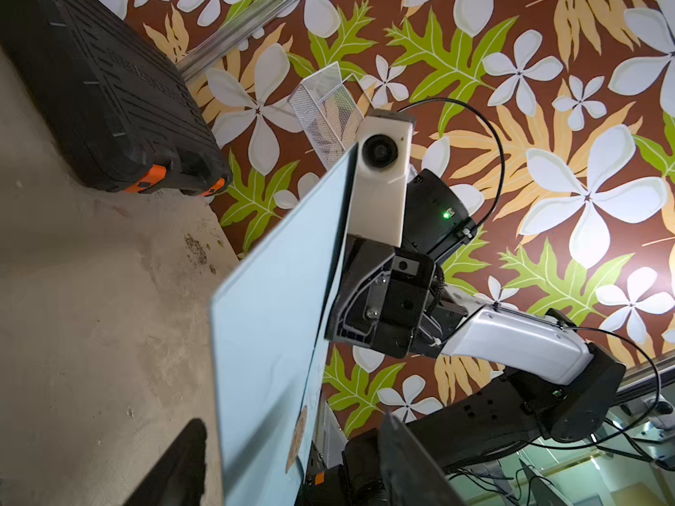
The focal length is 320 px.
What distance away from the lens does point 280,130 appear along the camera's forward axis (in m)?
0.730

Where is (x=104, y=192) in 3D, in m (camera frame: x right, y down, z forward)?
(-0.296, -0.072, 0.372)

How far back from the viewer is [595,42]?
0.695 metres

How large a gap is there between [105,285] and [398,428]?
0.342 meters

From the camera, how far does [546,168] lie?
28.48 inches

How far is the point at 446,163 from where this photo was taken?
2.376ft

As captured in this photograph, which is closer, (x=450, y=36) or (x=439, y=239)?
(x=439, y=239)

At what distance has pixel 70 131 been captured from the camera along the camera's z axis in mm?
319

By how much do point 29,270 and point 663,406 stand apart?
1.067 meters

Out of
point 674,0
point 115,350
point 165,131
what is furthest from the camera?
point 674,0

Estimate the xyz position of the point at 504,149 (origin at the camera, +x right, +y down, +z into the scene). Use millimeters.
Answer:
(344, -203, 720)

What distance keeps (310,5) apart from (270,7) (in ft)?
0.283

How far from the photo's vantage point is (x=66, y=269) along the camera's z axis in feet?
0.892

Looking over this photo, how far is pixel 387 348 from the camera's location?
226mm

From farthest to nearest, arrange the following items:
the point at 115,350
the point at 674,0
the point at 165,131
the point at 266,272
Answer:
the point at 674,0 > the point at 165,131 > the point at 115,350 > the point at 266,272

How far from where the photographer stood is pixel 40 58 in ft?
1.014

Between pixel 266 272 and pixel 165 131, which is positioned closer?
pixel 266 272

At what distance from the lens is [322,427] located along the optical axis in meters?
0.692

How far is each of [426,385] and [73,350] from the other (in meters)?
0.731

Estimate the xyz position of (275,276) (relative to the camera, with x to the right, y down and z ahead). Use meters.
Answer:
(-0.013, 0.004, 0.064)

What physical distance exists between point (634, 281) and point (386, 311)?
2.547 ft

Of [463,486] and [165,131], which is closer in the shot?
[165,131]

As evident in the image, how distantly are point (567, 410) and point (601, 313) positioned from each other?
1.516ft
